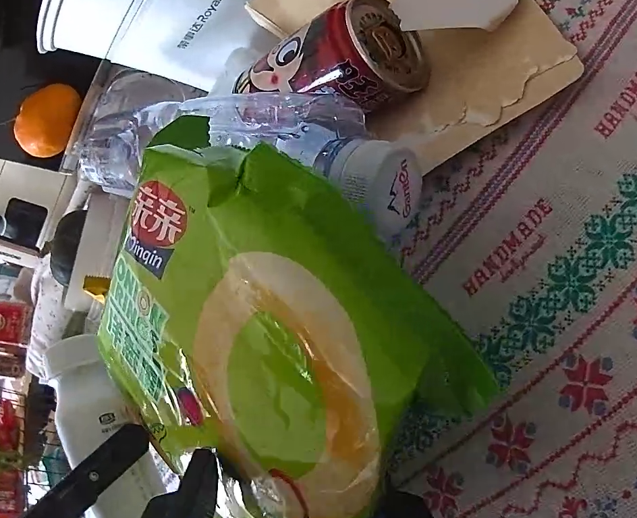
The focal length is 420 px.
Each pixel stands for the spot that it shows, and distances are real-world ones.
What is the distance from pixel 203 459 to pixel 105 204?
0.413 meters

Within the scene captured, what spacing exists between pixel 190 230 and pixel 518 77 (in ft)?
0.371

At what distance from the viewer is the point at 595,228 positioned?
9.1cm

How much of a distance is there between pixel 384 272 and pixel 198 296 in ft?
0.167

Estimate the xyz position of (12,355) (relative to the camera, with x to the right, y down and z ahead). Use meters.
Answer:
(-0.702, 0.184, 0.748)

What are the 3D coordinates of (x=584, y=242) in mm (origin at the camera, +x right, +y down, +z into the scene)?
(69, -8, 93)

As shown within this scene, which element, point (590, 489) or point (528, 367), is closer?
point (590, 489)

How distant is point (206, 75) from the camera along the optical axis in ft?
0.912

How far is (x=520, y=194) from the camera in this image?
0.369ft

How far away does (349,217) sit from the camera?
9.8 cm

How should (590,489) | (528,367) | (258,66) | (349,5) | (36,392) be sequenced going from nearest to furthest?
1. (590,489)
2. (528,367)
3. (349,5)
4. (258,66)
5. (36,392)

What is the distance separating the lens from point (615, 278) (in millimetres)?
83

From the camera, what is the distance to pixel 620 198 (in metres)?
0.087

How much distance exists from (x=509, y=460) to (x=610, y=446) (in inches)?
1.10

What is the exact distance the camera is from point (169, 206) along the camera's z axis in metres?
0.116

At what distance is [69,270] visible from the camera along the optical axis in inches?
16.78

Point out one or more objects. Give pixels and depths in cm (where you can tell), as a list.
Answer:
- red can [336,58]: 14.2 cm
- green onion-ring snack bag [283,338]

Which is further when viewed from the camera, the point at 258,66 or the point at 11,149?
the point at 11,149
